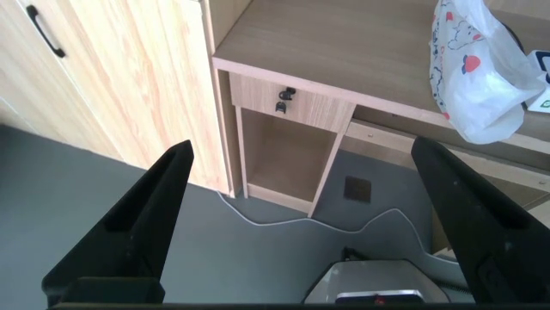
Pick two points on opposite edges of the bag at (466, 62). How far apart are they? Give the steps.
Real size ≈ 24.8 cm
Opposite edges: (432, 24), (521, 123)
Size in pixels = √((521 − 432)² + (123 − 24)²) = 133 px
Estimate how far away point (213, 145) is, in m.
0.83
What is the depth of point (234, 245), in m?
1.05
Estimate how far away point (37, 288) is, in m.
0.94
